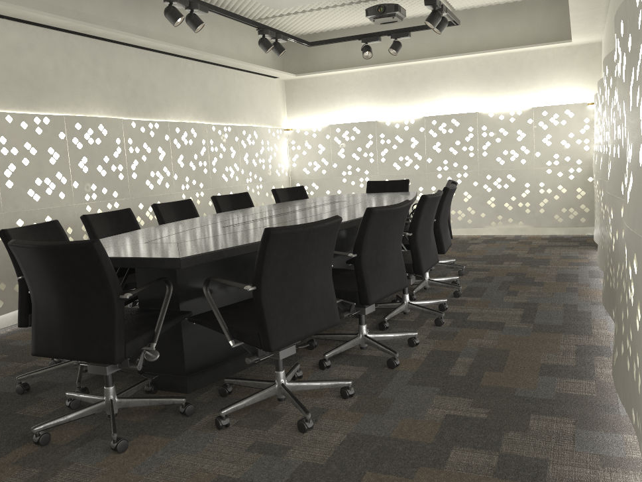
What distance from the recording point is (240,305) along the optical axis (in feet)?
8.06

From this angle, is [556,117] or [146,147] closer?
[146,147]

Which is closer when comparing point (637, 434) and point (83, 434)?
point (637, 434)

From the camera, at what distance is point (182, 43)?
564 centimetres

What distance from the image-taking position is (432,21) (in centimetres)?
424

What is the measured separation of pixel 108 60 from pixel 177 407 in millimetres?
3368

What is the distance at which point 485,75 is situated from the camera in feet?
21.6

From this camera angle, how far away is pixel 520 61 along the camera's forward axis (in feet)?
21.1

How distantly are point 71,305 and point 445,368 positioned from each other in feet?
5.26

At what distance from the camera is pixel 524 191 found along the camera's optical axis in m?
6.46

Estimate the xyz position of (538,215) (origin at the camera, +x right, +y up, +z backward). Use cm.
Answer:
(239, 28, -644)

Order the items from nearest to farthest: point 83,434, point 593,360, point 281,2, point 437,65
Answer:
point 83,434 < point 593,360 < point 281,2 < point 437,65

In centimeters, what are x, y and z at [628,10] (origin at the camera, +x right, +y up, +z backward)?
(92, 69, -176)

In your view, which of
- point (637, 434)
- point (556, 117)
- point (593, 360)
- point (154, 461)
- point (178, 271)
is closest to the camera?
point (637, 434)

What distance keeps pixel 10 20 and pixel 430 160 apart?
15.0ft

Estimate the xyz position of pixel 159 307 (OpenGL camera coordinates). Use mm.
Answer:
(-704, -291, -2563)

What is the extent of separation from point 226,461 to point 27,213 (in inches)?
109

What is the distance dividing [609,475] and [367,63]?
239 inches

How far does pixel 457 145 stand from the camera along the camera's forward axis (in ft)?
21.9

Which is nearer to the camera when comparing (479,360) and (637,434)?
(637,434)

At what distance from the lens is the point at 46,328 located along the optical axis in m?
2.17

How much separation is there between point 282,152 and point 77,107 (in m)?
3.24

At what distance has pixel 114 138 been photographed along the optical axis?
4.74m
